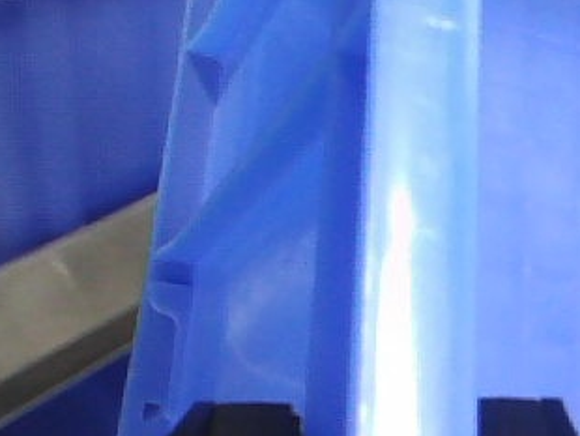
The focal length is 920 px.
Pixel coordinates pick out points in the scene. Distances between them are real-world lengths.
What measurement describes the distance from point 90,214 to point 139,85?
8.1cm

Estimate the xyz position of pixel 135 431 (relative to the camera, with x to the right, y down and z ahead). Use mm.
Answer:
(-33, 46, 205)

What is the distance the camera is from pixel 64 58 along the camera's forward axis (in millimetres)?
405

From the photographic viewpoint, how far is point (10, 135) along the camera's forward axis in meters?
0.423

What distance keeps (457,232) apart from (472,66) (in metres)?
0.022

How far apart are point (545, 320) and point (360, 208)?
7.82 inches

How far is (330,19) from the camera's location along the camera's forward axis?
133 mm

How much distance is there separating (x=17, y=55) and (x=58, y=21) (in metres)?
0.022

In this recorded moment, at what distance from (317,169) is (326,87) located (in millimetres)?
25

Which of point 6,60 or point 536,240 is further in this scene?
point 6,60

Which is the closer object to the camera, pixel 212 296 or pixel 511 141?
pixel 212 296

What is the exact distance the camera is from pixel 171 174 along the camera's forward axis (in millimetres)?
209

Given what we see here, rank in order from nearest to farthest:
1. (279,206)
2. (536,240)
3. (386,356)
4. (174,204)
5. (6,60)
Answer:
(386,356) < (279,206) < (174,204) < (536,240) < (6,60)

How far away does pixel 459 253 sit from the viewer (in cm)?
10.4

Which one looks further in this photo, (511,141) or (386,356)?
(511,141)

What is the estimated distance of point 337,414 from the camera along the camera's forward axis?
9.5cm

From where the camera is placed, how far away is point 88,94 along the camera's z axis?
0.429 meters

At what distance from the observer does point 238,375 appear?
16.5 centimetres

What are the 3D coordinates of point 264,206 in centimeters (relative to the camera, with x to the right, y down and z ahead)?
(-0.4, -0.2, 15.7)

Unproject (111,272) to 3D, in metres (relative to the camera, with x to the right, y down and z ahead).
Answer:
(-0.086, 0.026, 0.459)

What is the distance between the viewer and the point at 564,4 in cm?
32.8

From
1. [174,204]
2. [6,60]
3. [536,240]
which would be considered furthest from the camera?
[6,60]

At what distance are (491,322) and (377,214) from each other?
0.679 feet
